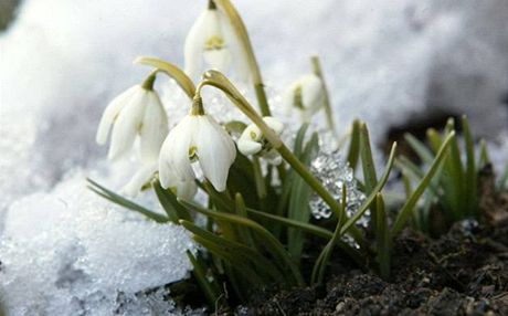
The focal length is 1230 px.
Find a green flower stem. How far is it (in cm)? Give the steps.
Position in the image: (275, 144)
Opposite edges: (209, 71), (366, 243)
Size in the image = sqrt((366 - 209)^2 + (243 - 71)^2) = 233 px
Real size: about 6.5 cm
Depth = focal length * real size / size in the image = 1230 * 6.5 / 233 = 34.3 cm
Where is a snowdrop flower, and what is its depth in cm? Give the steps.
Position in the image: (197, 149)
Opposite edges: (159, 169), (230, 136)
Size in the image = sqrt((230 - 159)^2 + (169 - 136)^2) = 78 px
Real size: about 2.1 cm
Depth = focal length * real size / size in the image = 1230 * 2.1 / 78 = 33.1 cm
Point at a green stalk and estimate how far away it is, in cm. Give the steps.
Position in the image: (326, 93)
Opposite edges: (315, 56), (336, 136)
Size in the image = sqrt((336 - 315)^2 + (136 - 56)^2) = 83 px
Real size: about 2.8 cm
Depth = focal length * real size / size in the image = 1230 * 2.8 / 83 = 41.5 cm
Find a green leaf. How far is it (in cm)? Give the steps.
Position in the image: (300, 201)
Opposite edges: (293, 256), (314, 134)
Size in the image = sqrt((314 - 293)^2 + (256 - 134)^2) = 124 px
Real size: about 3.8 cm
Depth = focal length * real size / size in the image = 1230 * 3.8 / 124 = 37.7 cm
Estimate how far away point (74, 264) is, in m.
0.38
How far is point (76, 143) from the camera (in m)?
0.50
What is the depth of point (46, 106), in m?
0.50
